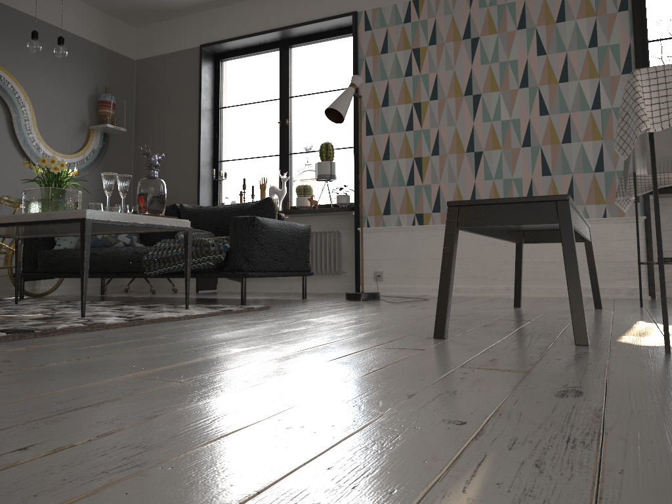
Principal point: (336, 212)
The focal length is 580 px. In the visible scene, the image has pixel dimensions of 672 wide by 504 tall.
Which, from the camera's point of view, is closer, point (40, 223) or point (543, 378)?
point (543, 378)

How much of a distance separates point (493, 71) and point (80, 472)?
185 inches

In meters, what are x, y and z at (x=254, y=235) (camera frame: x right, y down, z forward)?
(-0.54, 0.15, 3.81)

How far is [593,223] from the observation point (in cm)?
439

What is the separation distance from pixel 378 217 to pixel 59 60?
3508 millimetres

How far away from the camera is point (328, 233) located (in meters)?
5.59

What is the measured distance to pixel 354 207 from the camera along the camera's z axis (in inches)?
208

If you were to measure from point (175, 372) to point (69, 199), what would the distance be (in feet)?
7.44

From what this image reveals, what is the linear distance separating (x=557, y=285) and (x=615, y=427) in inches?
152

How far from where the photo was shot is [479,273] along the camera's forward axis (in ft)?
15.5

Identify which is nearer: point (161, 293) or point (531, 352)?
point (531, 352)

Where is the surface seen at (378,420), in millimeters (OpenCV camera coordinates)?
(66, 318, 887)

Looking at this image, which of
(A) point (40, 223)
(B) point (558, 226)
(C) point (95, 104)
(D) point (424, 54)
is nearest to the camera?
(A) point (40, 223)

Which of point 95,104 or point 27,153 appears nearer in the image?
point 27,153

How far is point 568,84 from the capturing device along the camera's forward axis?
4566 mm

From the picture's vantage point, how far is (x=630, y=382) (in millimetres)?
1151

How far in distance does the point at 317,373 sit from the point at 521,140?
12.6 feet

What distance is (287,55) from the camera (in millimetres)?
5969

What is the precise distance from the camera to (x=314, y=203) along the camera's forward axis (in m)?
5.54

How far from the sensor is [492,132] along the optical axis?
4793 millimetres

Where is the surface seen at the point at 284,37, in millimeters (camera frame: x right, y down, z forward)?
(-525, -1785, 5913)

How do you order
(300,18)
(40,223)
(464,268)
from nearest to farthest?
(40,223) → (464,268) → (300,18)

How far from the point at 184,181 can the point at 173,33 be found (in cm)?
167
